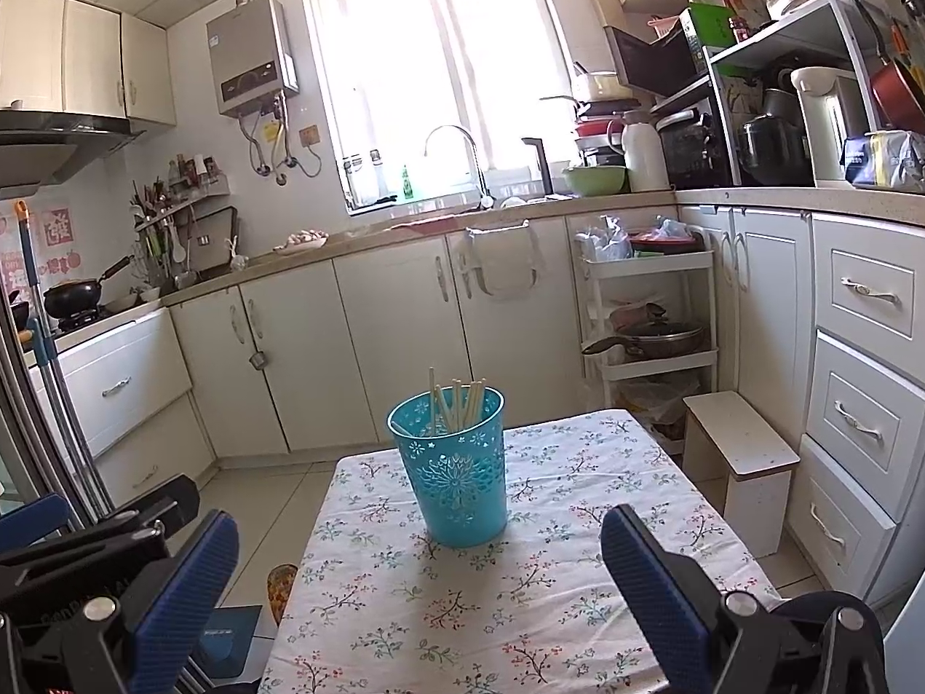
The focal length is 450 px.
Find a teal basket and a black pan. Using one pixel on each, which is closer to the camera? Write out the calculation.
Teal basket: at (455, 471), depth ≈ 45.3 cm
Black pan: at (66, 300), depth ≈ 127.1 cm
Depths: 45.3 < 127.1
Closer: teal basket
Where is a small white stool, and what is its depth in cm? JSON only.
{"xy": [730, 438], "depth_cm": 80.8}
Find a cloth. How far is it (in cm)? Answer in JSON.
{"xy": [406, 645], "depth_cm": 37.5}
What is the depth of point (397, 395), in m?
1.522
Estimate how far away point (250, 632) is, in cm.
91.3
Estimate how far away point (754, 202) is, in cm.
70.3
